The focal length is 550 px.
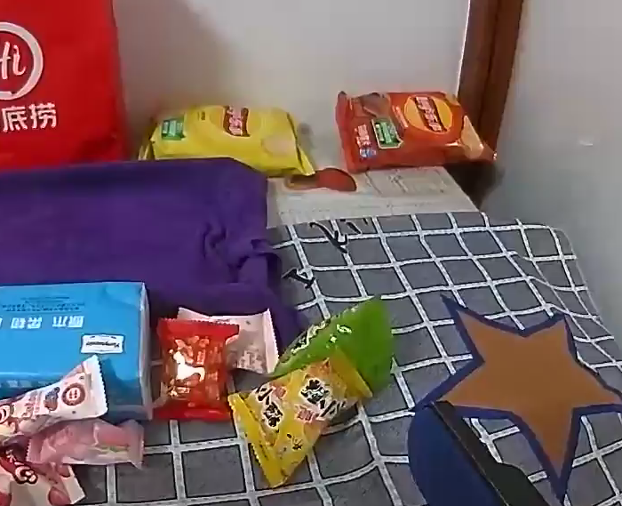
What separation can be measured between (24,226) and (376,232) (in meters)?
0.345

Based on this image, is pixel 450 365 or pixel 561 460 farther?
pixel 450 365

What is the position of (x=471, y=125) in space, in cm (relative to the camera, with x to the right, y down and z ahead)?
(21.1, -15.9, 67.3)

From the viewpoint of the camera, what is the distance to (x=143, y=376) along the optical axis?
0.312m

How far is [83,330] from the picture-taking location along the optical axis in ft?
1.050

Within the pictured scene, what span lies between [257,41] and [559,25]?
1.218 ft

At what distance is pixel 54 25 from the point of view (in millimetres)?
446

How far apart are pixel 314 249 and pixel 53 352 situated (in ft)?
0.853

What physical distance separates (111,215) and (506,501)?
0.495 metres

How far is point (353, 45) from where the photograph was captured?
2.195 ft

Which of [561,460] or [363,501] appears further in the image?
[561,460]

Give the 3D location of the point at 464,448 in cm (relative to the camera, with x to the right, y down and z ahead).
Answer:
(2.8, 3.4, 9.0)

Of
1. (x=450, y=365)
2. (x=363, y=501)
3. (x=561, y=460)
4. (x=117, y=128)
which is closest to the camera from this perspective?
(x=363, y=501)

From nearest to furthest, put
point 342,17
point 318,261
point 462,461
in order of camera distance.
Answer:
point 462,461, point 318,261, point 342,17

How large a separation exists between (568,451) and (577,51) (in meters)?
0.427

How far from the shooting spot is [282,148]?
602 mm

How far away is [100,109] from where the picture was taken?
510 mm

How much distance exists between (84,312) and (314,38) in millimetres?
466

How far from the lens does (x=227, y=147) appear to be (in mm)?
582

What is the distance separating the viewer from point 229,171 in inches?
21.45

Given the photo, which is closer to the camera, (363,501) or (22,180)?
(363,501)

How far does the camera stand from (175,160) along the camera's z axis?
0.547 m

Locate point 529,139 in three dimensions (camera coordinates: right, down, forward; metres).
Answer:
(0.291, -0.143, 0.667)
